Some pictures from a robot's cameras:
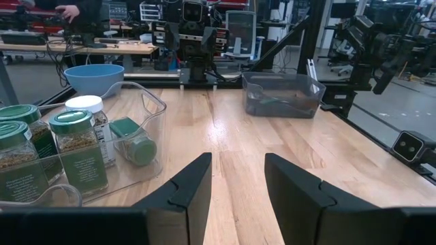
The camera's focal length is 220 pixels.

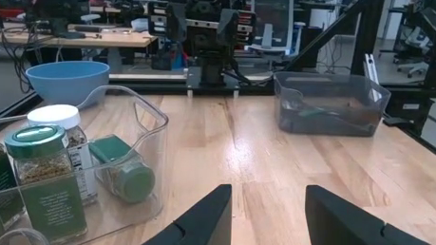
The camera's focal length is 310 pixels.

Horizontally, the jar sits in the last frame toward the left.
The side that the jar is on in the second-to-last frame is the left.
